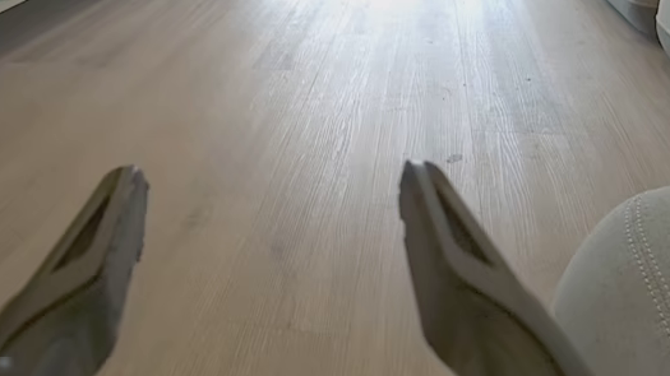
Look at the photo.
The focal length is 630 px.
In the real scene, the spot at pixel (60, 88) and the spot at pixel (258, 126) are separated by 0.57 m, point to point.
Of the spot at pixel (7, 15) and the spot at pixel (258, 126), the one nearer the lens is the spot at pixel (258, 126).
In this image, the depth of the spot at pixel (268, 249) is roughly 0.97 m.
The distance from the camera to the spot at pixel (403, 73) is 1.51 m.
The direct distance between the spot at pixel (153, 363) and the spot at pixel (268, 249) works out to 0.25 m.
Relative to the camera, the spot at pixel (60, 88) sits at a depth of 1.49 m.
The distance from the camera to the spot at pixel (153, 363) is 0.79 m.
